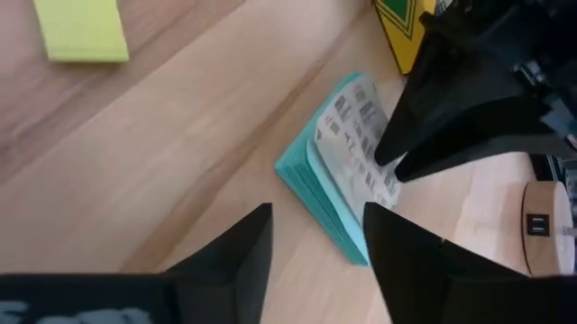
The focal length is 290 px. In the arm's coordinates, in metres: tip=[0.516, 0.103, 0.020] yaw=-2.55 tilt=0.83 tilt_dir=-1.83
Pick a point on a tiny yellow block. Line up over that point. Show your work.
Tiny yellow block: at (81, 26)
Spot straight below the gripper: (277, 212)
Gap right in the image ≈ -0.077 m
Gap up in the image ≈ 0.053 m
Image right, in the arm's axes = (cos(yaw), sin(yaw)) = (cos(-2.55), sin(-2.55)) = (-0.830, -0.558)
Image up, in the arm's axes = (-sin(yaw), cos(yaw)) = (0.558, -0.830)
Move = gap right × image right + gap up × image up = -0.077 × (-0.830, -0.558) + 0.053 × (0.558, -0.830) = (0.093, -0.001) m
New position = tip + move = (0.516, 0.103) + (0.093, -0.001) = (0.609, 0.102) m
Distance to move = √(0.093² + (-0.001)²) = 0.093 m
Lined up before the move (within 0.02 m)? 0.093 ≥ 0.02, so no
